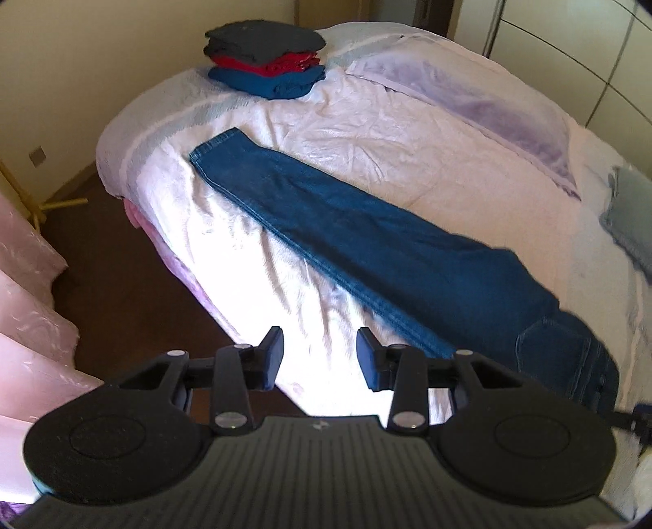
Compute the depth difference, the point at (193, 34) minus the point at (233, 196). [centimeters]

The gap is 80.5 cm.

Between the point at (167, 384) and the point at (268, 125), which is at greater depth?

The point at (268, 125) is farther.

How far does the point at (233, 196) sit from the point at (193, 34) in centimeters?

Approximately 156.4 cm.

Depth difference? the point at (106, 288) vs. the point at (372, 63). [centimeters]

Just about 26.4 cm.

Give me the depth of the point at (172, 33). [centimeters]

It's 119.2 cm away.

